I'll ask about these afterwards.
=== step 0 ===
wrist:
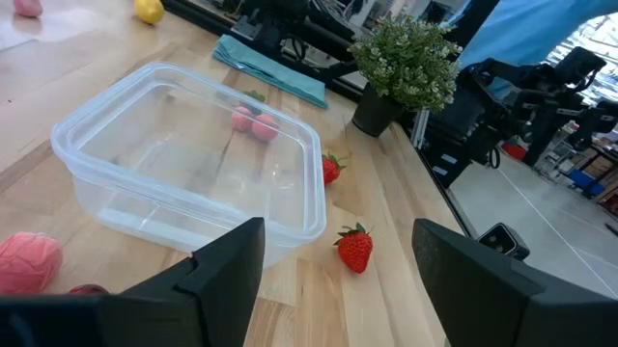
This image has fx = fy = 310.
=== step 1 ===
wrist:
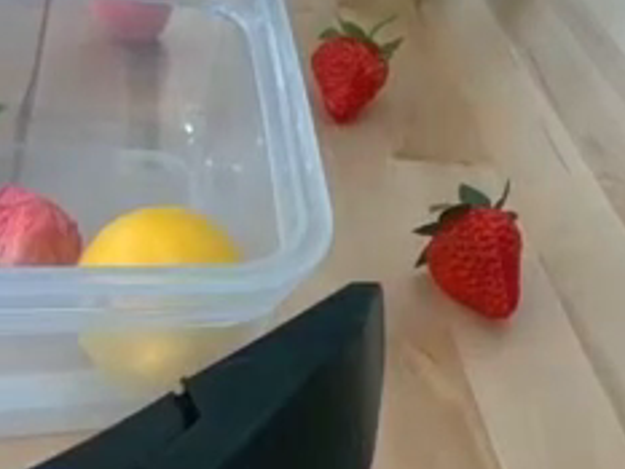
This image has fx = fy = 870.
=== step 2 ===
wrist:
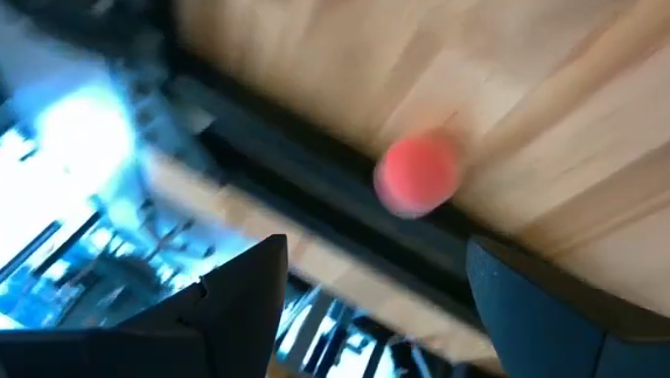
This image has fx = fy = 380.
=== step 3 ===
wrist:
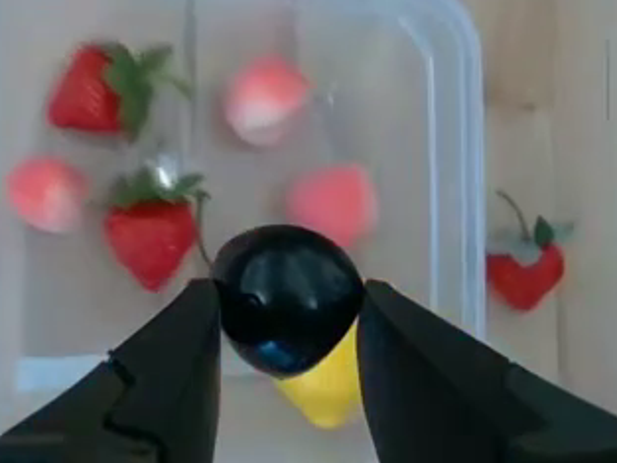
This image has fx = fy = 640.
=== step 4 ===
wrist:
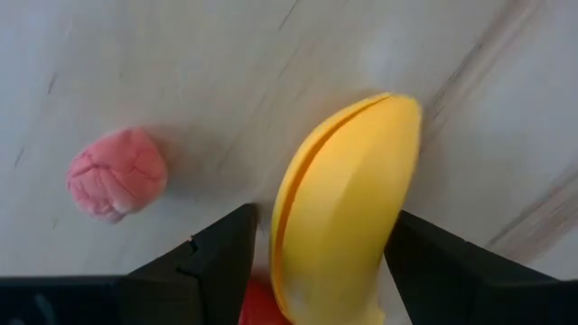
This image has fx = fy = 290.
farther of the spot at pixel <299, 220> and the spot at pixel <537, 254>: The spot at pixel <537, 254>
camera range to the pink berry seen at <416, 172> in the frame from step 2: 145 millimetres
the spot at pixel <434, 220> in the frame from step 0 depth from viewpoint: 465 millimetres
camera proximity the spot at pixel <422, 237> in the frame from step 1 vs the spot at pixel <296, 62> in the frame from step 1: The spot at pixel <296, 62> in the frame from step 1
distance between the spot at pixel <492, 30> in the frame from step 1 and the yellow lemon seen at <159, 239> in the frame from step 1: 288 millimetres
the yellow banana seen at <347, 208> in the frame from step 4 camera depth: 77 millimetres
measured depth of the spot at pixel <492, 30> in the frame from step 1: 468 millimetres
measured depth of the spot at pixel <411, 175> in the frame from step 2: 145 millimetres
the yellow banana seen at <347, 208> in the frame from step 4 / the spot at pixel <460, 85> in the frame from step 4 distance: 54 millimetres
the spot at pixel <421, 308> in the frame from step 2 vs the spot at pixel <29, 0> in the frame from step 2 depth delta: 114 millimetres
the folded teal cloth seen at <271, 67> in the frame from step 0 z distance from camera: 612 millimetres
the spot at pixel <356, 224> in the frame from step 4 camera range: 79 millimetres
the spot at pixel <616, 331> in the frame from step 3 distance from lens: 331 millimetres
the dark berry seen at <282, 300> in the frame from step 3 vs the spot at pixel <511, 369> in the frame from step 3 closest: The spot at pixel <511, 369> in the frame from step 3
